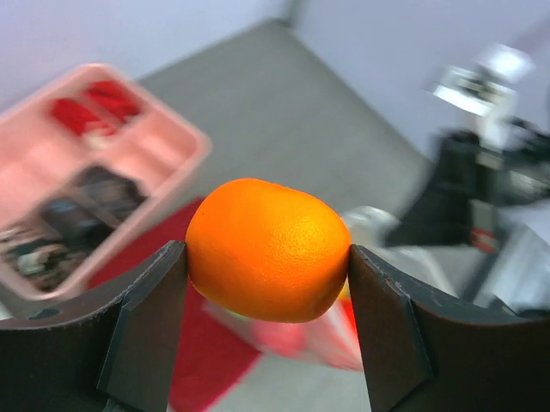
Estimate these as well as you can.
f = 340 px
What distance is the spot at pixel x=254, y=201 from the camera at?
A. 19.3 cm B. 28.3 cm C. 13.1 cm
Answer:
C
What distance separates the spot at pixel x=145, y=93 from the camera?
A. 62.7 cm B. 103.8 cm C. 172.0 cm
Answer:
A
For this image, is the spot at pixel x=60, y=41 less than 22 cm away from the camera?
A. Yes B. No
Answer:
B
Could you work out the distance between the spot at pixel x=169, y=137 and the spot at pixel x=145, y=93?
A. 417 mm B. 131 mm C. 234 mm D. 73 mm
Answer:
B
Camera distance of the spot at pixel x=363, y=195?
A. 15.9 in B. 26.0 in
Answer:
B
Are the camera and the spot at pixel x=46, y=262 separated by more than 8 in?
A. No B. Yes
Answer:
B
